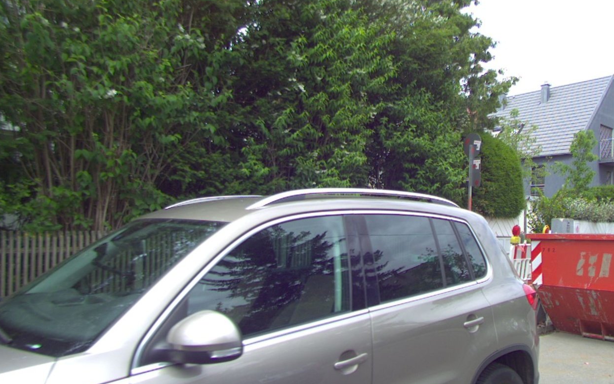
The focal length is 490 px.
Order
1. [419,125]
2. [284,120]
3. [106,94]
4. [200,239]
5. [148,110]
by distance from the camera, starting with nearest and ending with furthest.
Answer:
[200,239]
[106,94]
[148,110]
[284,120]
[419,125]

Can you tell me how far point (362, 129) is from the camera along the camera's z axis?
7184 millimetres

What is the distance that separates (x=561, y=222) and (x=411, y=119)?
18.6 ft

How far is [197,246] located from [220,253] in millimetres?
1478

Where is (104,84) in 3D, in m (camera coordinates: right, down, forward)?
(-1.85, -0.94, 4.71)

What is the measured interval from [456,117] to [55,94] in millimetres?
6765

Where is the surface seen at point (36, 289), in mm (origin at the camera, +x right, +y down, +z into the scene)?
(-1478, 515, 2759)

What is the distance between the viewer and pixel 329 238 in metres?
2.44

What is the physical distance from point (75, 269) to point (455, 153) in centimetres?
664

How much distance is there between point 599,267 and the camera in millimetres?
5941

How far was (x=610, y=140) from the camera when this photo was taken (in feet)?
103

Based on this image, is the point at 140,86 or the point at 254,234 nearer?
the point at 254,234

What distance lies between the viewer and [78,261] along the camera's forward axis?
9.04 ft

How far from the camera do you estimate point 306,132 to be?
6938mm

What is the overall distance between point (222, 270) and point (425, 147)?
17.6 feet

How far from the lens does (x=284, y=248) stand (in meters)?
2.88

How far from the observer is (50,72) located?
15.7 ft

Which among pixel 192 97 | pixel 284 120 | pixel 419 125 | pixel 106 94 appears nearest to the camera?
pixel 106 94

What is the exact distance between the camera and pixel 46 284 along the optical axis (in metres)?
2.80

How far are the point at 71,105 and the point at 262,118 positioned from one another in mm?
2122

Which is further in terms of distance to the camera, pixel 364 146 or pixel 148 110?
pixel 364 146

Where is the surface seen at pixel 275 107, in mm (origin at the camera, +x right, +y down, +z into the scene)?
(-394, -1050, 6459)

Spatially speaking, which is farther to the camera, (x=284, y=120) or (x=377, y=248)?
(x=284, y=120)
